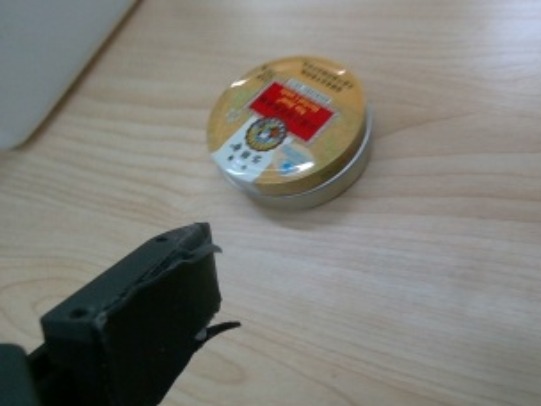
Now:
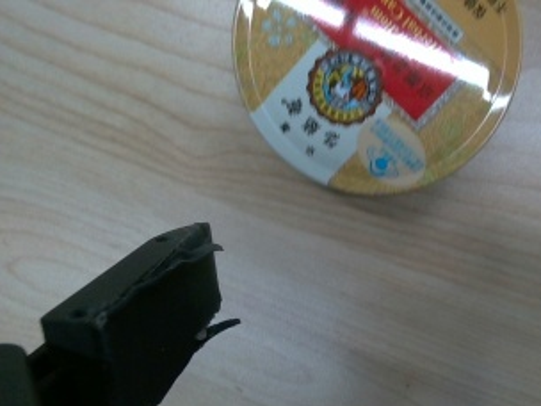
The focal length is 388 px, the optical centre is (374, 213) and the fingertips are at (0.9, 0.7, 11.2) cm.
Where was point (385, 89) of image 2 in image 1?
[289, 130]
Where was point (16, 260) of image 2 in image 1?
[41, 300]
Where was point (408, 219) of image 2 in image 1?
[324, 229]
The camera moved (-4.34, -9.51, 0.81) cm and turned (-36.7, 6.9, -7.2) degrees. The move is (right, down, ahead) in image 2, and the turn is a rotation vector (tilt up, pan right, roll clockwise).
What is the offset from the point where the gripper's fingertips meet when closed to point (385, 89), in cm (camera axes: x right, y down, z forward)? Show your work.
In image 1: (289, 130)
Lens distortion: small
With the camera's turn undone = (289, 130) rotated by (36.7, -6.9, 7.2) degrees = (218, -268)
Disparity in y = -268 - 89 = -357 px
Pixels from centre = -268 - 213 = -481 px
Depth = (focal length · move down - pixels from centre · move ahead) / disparity = (388 · (-9.51) - (-481) · 0.81) / (-357) = (-3689.88 - (-389.61)) / (-357) = -3300.27 / (-357) = 9.2 cm
Right of the camera = (x - centre x) · depth / focal length = (385 - 374) · 9.2 / 388 = 0.3 cm
Down from the camera = (y - centre y) · depth / focal length = (89 - 213) · 9.2 / 388 = -2.9 cm
Offset = (right, down, depth) - fingertips = (0.3, -2.9, 9.2) - (0.9, 0.7, 11.2) = (-0.6, -3.6, -2.0) cm
Would the fingertips close on that exact spot? no
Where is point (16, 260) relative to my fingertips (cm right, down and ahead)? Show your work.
In image 1: (41, 300)
Lens distortion: small
With the camera's turn undone = (41, 300) rotated by (36.7, -6.9, 7.2) degrees = (-90, -26)
Disparity in y = -26 - 260 = -286 px
Pixels from centre = -26 - 213 = -239 px
Depth = (focal length · move down - pixels from centre · move ahead) / disparity = (388 · (-9.51) - (-239) · 0.81) / (-286) = (-3689.88 - (-193.59)) / (-286) = -3496.29 / (-286) = 12.2 cm
Right of the camera = (x - centre x) · depth / focal length = (16 - 374) · 12.2 / 388 = -11.3 cm
Down from the camera = (y - centre y) · depth / focal length = (260 - 213) · 12.2 / 388 = 1.5 cm
Offset = (right, down, depth) - fingertips = (-11.3, 1.5, 12.2) - (0.9, 0.7, 11.2) = (-12.2, 0.8, 1.0) cm
Would the fingertips close on that exact spot? no
